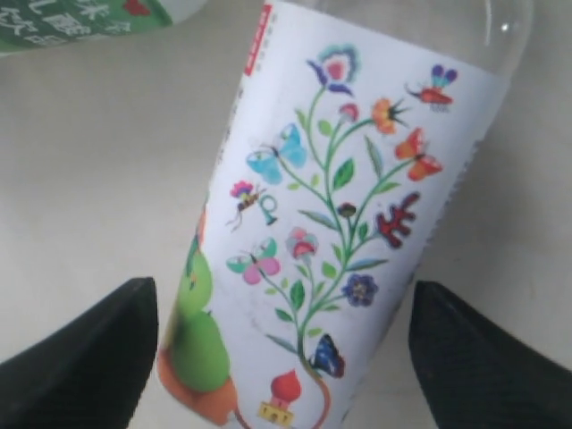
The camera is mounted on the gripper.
Input: In the picture, does the path from the bottle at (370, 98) to the red label go down or up?
Output: Up
Input: For lining up with the bottle, which lateral direction is correct for the gripper?
Output: Right
Input: With the red label as the goal, is the required motion of the bottle to the left or to the right in the image?
Output: Left
